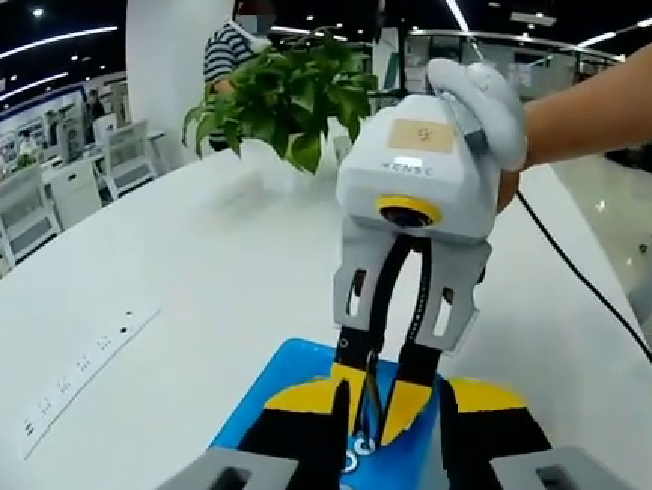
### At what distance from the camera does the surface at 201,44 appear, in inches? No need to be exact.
101 inches

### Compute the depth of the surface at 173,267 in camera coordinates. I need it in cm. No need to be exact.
46 centimeters

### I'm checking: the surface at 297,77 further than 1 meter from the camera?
no

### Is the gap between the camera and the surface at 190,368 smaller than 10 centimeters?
no

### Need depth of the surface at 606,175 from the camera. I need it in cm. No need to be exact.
292 centimeters

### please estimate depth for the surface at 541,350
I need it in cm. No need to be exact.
24 centimeters

